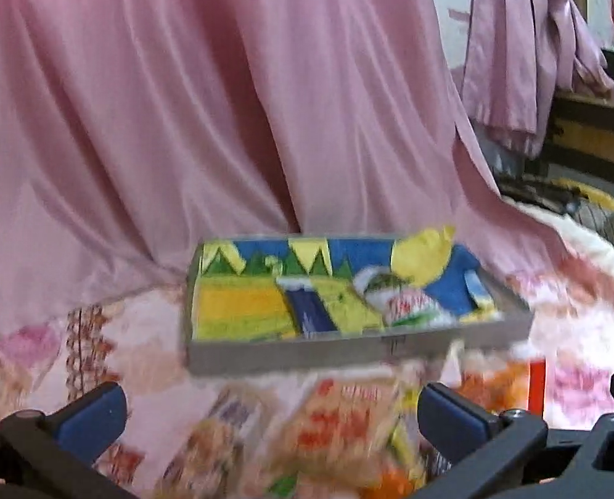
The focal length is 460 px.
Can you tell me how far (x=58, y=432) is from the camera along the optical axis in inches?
3.46

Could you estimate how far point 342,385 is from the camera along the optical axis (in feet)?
1.182

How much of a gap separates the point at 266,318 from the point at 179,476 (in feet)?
0.804

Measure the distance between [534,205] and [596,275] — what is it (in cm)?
24.6

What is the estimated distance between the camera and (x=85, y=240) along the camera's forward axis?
1.800ft

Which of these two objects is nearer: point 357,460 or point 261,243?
point 357,460

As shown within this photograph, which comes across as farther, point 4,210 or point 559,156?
point 559,156

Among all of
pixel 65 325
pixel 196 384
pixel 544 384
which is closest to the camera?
pixel 544 384

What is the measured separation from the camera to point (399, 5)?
60.2cm

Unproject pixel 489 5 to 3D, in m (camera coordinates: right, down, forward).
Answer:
(0.403, -0.529, 0.834)

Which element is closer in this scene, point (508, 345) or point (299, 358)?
point (299, 358)

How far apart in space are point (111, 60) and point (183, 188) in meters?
0.196

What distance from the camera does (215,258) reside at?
593 mm

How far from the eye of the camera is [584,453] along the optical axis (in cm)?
6.9

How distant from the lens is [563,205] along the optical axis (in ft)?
2.364

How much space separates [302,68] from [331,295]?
0.965 feet

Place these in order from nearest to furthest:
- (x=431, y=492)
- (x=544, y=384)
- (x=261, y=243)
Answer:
1. (x=431, y=492)
2. (x=544, y=384)
3. (x=261, y=243)

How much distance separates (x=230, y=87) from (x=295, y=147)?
4.80 inches

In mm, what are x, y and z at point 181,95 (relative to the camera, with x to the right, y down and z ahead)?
(-158, -199, 548)

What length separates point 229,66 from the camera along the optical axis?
570mm

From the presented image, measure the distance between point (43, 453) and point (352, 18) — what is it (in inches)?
26.43

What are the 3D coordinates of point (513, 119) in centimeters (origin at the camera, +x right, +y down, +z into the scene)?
(43.0, -27.3, 85.5)

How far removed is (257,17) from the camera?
1.681 feet
